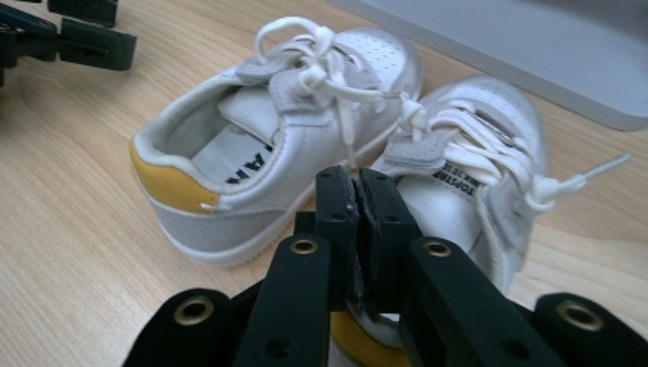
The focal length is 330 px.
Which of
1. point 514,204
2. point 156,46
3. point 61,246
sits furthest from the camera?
point 156,46

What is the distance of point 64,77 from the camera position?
0.759 ft

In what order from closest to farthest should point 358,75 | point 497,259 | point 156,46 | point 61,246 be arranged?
point 497,259 → point 358,75 → point 61,246 → point 156,46

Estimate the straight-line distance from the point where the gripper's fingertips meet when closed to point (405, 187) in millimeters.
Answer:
22

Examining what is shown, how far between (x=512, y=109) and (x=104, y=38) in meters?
0.231

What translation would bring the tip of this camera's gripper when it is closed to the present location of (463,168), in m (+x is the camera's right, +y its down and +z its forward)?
(0.044, -0.012, 0.012)

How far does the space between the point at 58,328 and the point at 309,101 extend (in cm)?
15.7

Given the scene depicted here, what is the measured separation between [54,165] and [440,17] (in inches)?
10.44

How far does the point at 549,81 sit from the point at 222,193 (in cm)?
19.6

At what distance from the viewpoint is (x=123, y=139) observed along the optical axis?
0.668ft

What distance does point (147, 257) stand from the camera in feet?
0.551

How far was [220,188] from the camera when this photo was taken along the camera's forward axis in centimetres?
11.7

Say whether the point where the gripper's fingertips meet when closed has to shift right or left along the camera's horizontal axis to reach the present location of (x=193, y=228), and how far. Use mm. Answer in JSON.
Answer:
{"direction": "left", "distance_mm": 59}

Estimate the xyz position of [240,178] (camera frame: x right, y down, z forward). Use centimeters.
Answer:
(-4.0, -0.2, 15.9)

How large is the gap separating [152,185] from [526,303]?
0.164 m

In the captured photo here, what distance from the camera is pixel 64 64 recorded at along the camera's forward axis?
237 mm

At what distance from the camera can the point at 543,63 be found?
202 mm

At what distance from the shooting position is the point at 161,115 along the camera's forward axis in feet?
0.449

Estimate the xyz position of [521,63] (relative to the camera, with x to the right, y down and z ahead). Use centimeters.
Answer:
(12.2, -7.3, 20.2)

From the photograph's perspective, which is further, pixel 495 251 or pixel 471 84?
pixel 471 84

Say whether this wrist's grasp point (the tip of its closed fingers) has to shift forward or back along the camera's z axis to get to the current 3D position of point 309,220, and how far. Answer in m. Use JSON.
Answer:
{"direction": "back", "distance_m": 0.019}

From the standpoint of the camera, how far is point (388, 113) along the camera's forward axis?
167mm

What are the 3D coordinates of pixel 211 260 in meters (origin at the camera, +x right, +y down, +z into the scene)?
(-0.049, 0.034, 0.146)

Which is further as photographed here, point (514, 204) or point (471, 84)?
point (471, 84)

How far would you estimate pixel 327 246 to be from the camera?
0.073 metres

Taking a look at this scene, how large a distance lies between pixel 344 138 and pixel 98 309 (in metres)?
0.142

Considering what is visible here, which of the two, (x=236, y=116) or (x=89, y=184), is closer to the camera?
(x=236, y=116)
